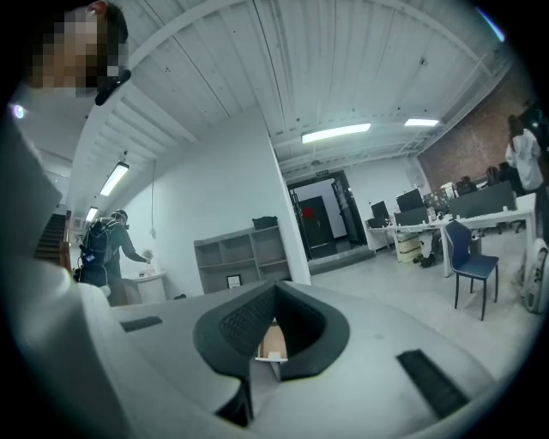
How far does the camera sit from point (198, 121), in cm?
Roughly 134.7 centimetres

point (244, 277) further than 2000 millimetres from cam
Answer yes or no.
No

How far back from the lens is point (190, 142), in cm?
Roughly 149.5 centimetres

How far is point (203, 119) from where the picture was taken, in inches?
Roughly 53.3 inches

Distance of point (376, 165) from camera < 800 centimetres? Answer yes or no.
Yes

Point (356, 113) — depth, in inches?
Roughly 65.8 inches

